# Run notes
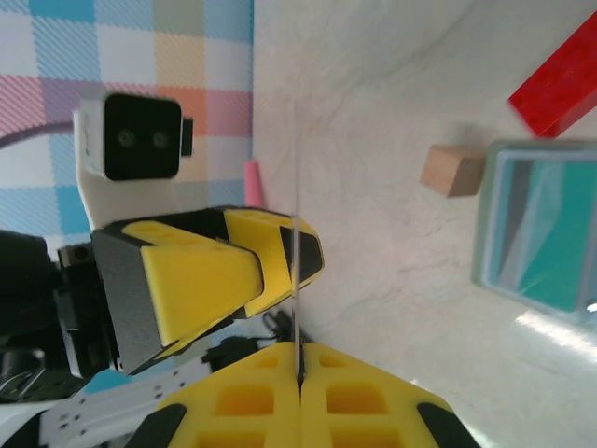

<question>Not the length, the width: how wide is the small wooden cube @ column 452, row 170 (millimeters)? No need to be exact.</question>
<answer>Approx. 40 millimetres</answer>
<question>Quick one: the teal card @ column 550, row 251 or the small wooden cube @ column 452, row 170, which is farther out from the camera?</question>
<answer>The small wooden cube</answer>
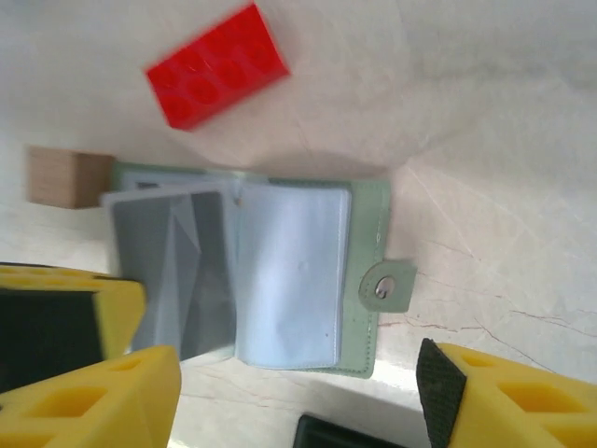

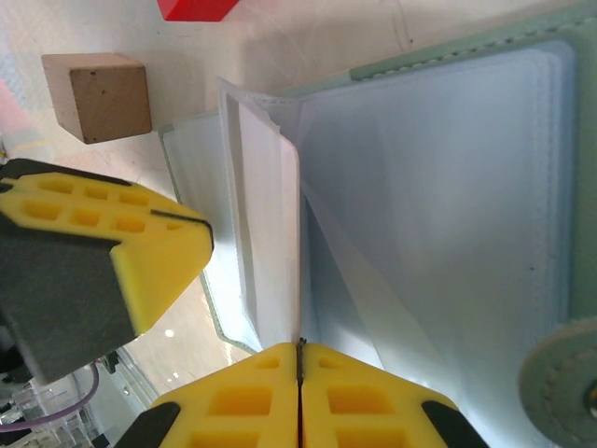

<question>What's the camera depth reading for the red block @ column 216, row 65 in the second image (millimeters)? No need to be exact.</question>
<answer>Approx. 170 millimetres</answer>
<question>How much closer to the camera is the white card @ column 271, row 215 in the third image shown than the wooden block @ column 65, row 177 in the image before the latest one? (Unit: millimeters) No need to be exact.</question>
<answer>93 millimetres</answer>
